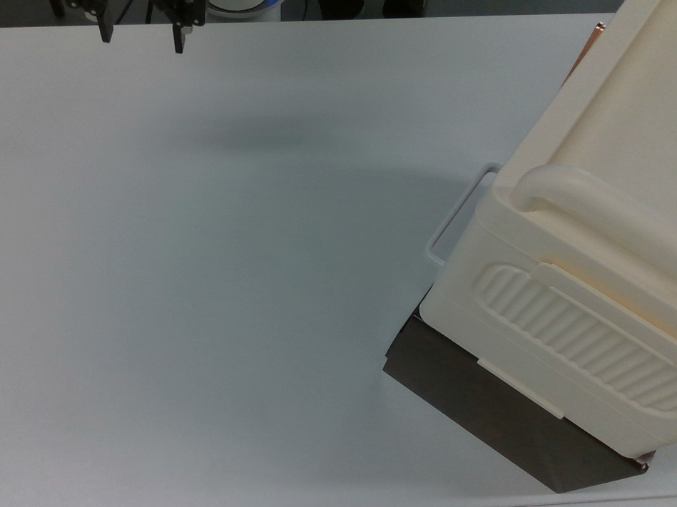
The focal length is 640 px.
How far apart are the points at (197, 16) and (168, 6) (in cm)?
2.9
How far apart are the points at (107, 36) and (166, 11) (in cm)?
8.6
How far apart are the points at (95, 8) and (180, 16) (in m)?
0.083
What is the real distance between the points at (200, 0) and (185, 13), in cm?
3.1
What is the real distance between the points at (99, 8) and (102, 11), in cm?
1.4
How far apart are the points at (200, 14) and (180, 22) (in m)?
0.025
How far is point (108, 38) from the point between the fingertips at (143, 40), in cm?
3.6
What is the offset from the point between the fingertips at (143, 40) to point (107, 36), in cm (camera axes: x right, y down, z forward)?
-3.5, -0.1, -1.0
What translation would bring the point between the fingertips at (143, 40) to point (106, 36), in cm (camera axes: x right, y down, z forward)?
-3.5, 0.1, -1.3
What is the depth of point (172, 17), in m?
0.620
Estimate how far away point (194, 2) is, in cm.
60.0
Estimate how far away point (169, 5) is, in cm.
60.4
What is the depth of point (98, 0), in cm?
60.4
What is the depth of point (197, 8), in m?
0.606
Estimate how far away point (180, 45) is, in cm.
65.6
